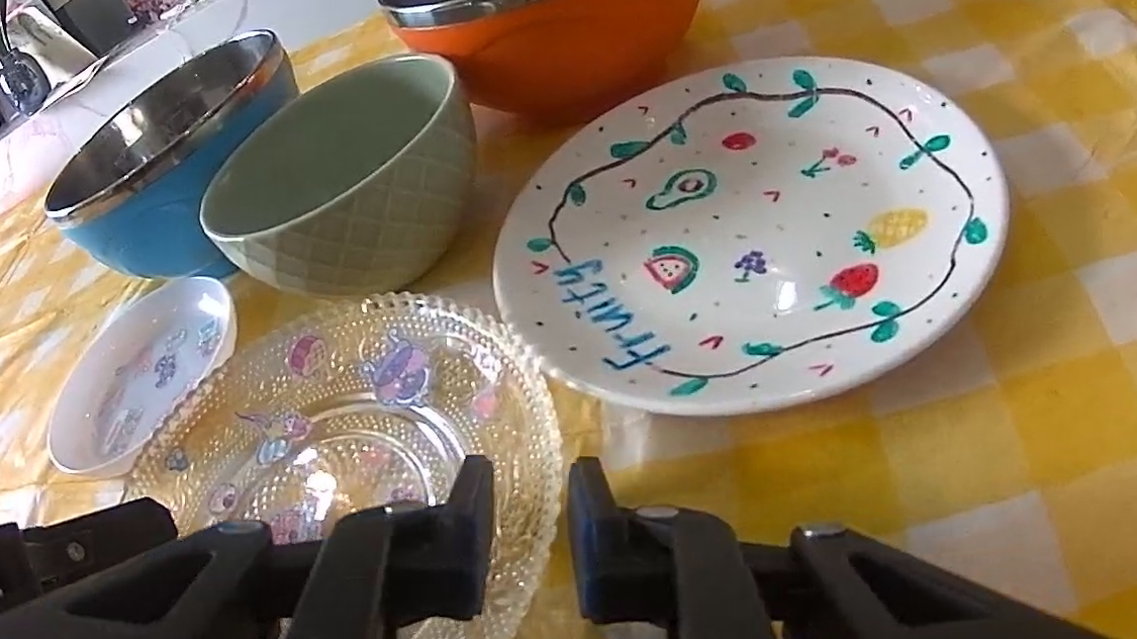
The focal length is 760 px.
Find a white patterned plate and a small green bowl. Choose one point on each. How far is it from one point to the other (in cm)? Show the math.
White patterned plate: at (755, 237), depth ≈ 19.8 cm
Small green bowl: at (395, 186), depth ≈ 20.8 cm
Offset in the image plane ≈ 9.9 cm
Depth offset = 20.8 − 19.8 = 1.0 cm
Straight-line distance = √(offset in the image plane² + depth offset²) = √(9.9² + 1.0²) = 10.0 cm
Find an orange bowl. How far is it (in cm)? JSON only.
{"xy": [558, 3], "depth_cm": 22.6}
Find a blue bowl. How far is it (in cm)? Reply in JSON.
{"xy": [126, 200], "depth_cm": 24.9}
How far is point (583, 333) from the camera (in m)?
0.194
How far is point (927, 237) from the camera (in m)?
0.174
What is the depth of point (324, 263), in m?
0.215
